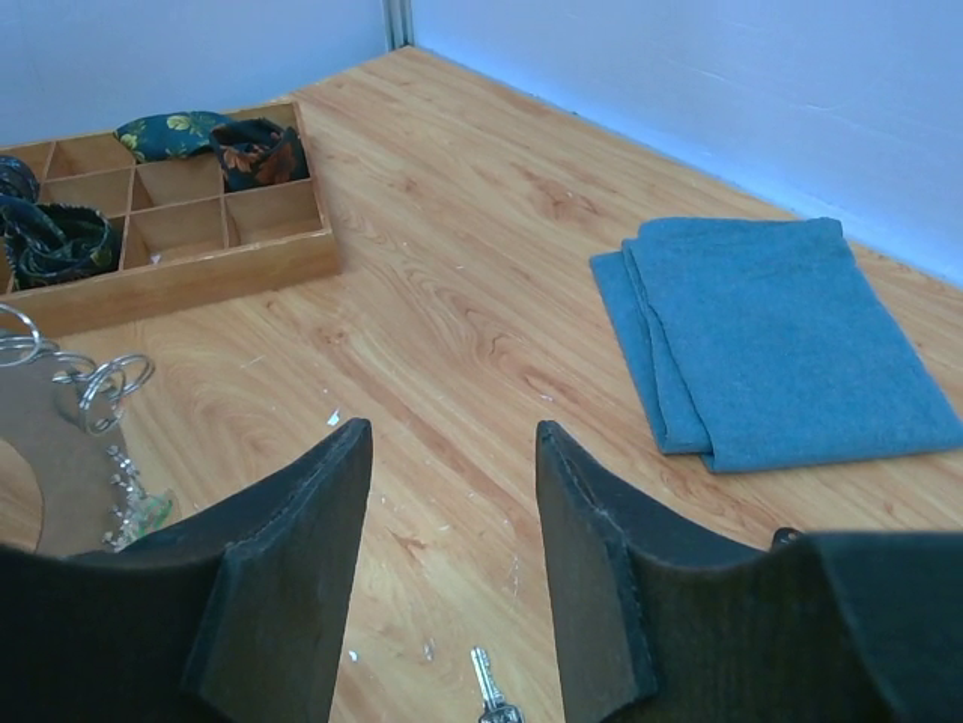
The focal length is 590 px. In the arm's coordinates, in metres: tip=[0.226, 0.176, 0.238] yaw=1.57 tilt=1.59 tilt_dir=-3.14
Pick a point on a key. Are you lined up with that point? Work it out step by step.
Key: at (483, 666)
Going straight down, the gripper lands at: (461, 669)
Gap right in the picture ≈ 0.012 m
Gap up in the picture ≈ 0.001 m
Picture right, in the arm's axes = (cos(yaw), sin(yaw)) = (cos(1.57), sin(1.57)) = (0.001, 1.000)
Picture up, in the arm's axes = (-sin(yaw), cos(yaw)) = (-1.000, 0.001)
Move = gap right × picture right + gap up × picture up = 0.012 × (0.001, 1.000) + 0.001 × (-1.000, 0.001) = (-0.001, 0.012) m
Target = tip + move = (0.226, 0.176) + (-0.001, 0.012) = (0.225, 0.188) m
Length of the move = √((-0.001)² + 0.012²) = 0.012 m
Lined up (within 0.02 m)? 0.012 < 0.02, so yes
